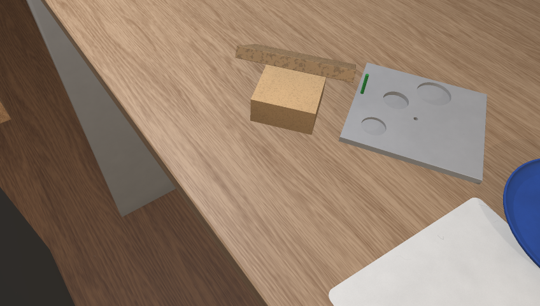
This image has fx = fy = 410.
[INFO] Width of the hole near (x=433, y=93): 4.9 centimetres
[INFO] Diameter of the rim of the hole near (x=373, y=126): 3.3 centimetres
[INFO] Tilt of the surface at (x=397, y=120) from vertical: 90 deg
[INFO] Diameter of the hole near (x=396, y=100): 3.6 centimetres
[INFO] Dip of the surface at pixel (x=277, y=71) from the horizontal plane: 0 deg
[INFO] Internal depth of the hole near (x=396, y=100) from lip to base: 0.6 centimetres
